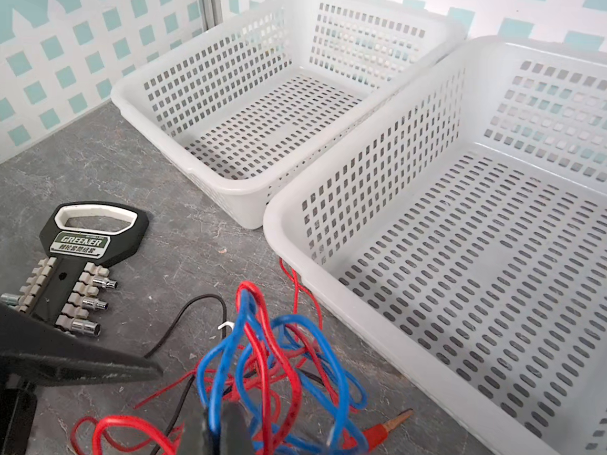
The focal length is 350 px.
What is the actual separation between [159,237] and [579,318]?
0.384m

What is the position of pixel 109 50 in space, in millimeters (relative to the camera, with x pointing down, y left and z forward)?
(-314, 361, 599)

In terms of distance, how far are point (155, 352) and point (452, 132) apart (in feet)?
1.275

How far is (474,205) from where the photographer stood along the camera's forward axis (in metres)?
0.416

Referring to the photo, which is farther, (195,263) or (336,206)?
(195,263)

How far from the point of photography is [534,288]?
361 millimetres

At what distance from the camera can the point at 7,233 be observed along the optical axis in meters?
0.381

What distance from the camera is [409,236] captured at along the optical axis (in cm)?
39.4

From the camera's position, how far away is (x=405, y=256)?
0.374 m

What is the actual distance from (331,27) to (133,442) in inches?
21.33

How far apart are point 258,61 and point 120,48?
301 millimetres

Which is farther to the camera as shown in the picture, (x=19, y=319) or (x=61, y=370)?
(x=61, y=370)

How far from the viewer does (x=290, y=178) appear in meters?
0.324

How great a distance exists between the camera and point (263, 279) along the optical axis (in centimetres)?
35.9

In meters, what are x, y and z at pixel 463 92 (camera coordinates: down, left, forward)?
(-0.136, -0.163, 0.433)

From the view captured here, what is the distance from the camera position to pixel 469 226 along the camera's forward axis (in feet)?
1.321

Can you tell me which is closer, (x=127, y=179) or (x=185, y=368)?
(x=185, y=368)
